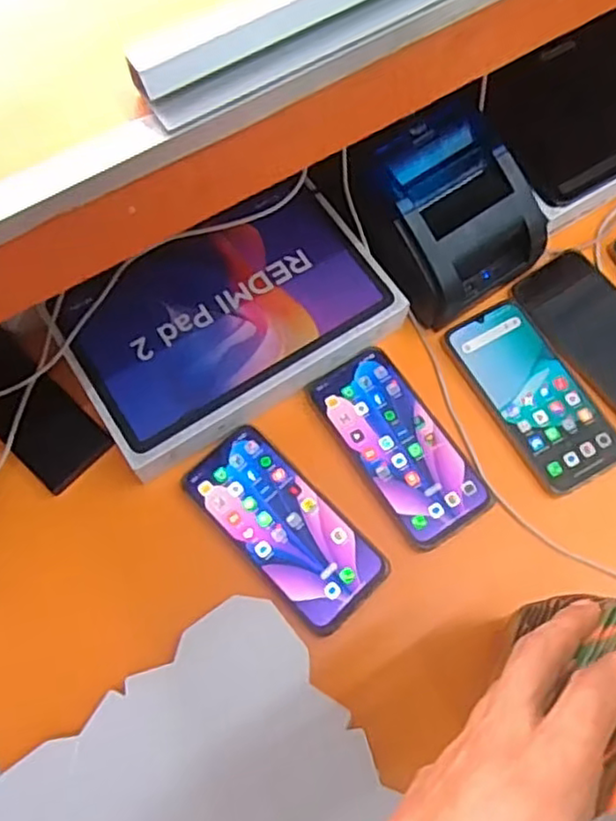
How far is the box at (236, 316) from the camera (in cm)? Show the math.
Edge pixels: (89, 401), (356, 236)
True span across the line of sight ≈ 26.8 cm
Span in the image = √((356 − 89)² + (401 − 236)²) = 314 px
Focal length ≈ 660 px
Depth = focal length × true span / span in the image = 660 × 26.8 / 314 = 56.3 cm
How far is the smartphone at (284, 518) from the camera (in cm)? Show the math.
Edge pixels: (206, 456), (356, 608)
True span across the line of sight ≈ 16.9 cm
Span in the image = √((356 − 206)² + (608 − 456)²) = 214 px
Depth = focal length × true span / span in the image = 660 × 16.9 / 214 = 52.1 cm
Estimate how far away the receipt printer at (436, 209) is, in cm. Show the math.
Edge pixels: (398, 122), (502, 288)
True span across the line of sight ≈ 16.8 cm
Span in the image = √((502 − 398)² + (288 − 122)²) = 196 px
Depth = focal length × true span / span in the image = 660 × 16.8 / 196 = 56.6 cm
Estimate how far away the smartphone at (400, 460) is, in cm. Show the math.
Edge pixels: (342, 364), (459, 528)
True span across the line of sight ≈ 16.7 cm
Span in the image = √((459 − 342)² + (528 − 364)²) = 201 px
Depth = focal length × true span / span in the image = 660 × 16.7 / 201 = 54.8 cm
